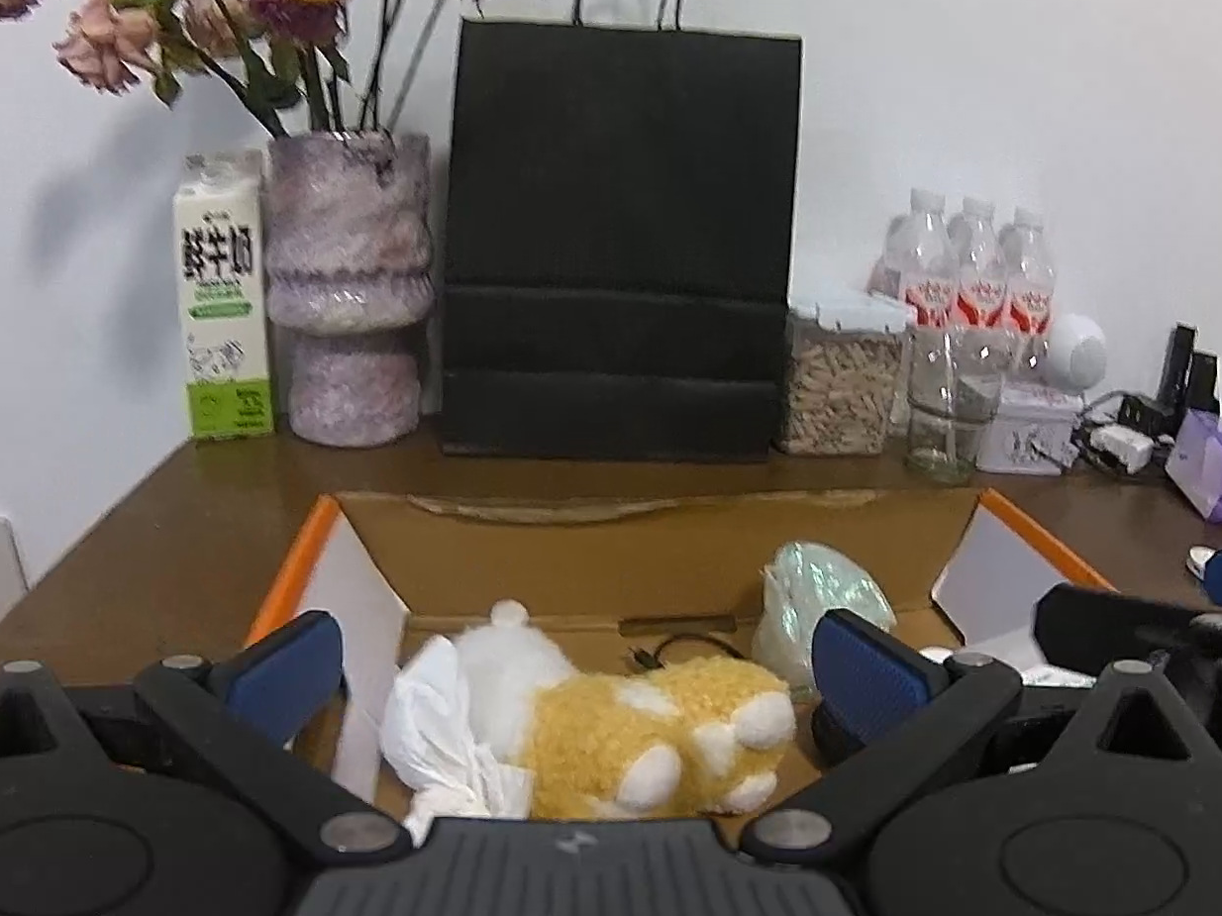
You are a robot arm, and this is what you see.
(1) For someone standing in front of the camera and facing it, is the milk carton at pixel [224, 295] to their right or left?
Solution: right
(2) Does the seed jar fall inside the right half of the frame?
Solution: yes
